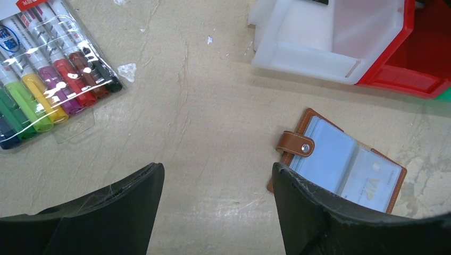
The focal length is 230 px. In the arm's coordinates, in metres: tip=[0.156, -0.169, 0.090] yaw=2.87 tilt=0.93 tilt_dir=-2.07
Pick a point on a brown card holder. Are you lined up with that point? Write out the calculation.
Brown card holder: pixel (296, 144)
Where the gripper would land if lowered vertically: (196, 159)
Gap right in the picture ≈ 0.100 m
Gap up in the picture ≈ 0.015 m
Picture right, in the arm's axes = (cos(yaw), sin(yaw)) = (cos(2.87), sin(2.87)) = (-0.963, 0.268)
Picture up, in the arm's axes = (-sin(yaw), cos(yaw)) = (-0.268, -0.963)
Move = gap right × picture right + gap up × picture up = 0.100 × (-0.963, 0.268) + 0.015 × (-0.268, -0.963) = (-0.100, 0.012) m
Goal = tip + move = (0.156, -0.169) + (-0.100, 0.012) = (0.056, -0.157) m
Length of the move = √((-0.100)² + 0.012²) = 0.101 m
Lined up (within 0.02 m)? 0.101 ≥ 0.02, so no
